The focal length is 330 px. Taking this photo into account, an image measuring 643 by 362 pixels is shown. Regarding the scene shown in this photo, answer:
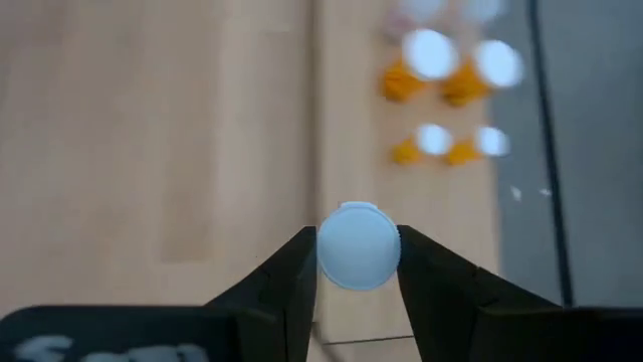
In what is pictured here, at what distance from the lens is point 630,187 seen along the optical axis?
5.407ft

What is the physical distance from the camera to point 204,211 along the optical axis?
12.49 inches

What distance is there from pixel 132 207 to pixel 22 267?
0.10m

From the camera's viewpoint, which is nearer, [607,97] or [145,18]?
[145,18]

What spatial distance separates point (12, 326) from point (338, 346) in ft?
0.96

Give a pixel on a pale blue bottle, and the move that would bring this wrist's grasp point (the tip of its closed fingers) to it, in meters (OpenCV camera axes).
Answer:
(359, 246), offset (0.001, 0.001, -0.011)

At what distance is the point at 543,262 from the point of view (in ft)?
4.70

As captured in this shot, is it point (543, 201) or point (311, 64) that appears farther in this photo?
point (543, 201)

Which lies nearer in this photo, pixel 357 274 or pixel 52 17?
pixel 357 274

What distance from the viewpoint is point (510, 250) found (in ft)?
4.58

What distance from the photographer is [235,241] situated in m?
0.32

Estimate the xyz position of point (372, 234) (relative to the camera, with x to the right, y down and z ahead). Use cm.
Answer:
(1.5, 1.6, 9.9)

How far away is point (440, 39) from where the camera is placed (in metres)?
0.28

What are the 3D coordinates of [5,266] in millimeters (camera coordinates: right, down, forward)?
(-266, 71, 270)

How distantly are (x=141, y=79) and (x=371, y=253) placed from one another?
0.32 meters

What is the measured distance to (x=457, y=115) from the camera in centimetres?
35.5

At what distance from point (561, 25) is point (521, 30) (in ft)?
0.90

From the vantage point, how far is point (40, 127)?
291 mm
